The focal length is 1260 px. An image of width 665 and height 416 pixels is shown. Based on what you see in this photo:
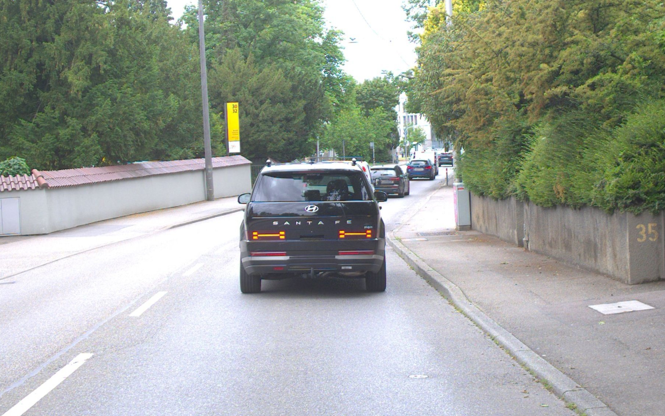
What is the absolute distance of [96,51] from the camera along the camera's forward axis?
143 feet

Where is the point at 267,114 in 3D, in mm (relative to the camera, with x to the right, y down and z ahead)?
(-4005, -5756, 78218)

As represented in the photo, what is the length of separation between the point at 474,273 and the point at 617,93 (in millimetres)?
3402

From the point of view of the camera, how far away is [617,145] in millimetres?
15348

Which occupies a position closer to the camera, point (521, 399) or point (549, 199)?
point (521, 399)

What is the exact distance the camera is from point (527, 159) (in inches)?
912

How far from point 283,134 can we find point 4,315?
203 feet

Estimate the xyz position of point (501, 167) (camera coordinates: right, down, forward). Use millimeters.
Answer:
(3163, -744, 23715)

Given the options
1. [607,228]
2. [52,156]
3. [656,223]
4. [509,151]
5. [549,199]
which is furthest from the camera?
[52,156]

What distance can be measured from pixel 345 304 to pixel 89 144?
99.9 ft

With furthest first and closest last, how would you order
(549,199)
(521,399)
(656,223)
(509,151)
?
(509,151)
(549,199)
(656,223)
(521,399)

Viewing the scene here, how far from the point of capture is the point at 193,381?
30.8 feet

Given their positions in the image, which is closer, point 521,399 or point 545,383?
point 521,399

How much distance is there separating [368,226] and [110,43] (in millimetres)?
31958

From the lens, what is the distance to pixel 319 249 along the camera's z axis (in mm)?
15182

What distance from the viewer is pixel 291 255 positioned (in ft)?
49.9

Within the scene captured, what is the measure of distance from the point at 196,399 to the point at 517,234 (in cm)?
1578

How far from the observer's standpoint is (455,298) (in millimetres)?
15394

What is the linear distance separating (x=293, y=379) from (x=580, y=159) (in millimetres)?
8287

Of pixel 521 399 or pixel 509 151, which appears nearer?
pixel 521 399

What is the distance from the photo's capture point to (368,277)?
15.5 metres

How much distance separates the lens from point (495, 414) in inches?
318

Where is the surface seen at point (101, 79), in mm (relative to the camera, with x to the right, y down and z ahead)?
(-8430, -4642, 46103)
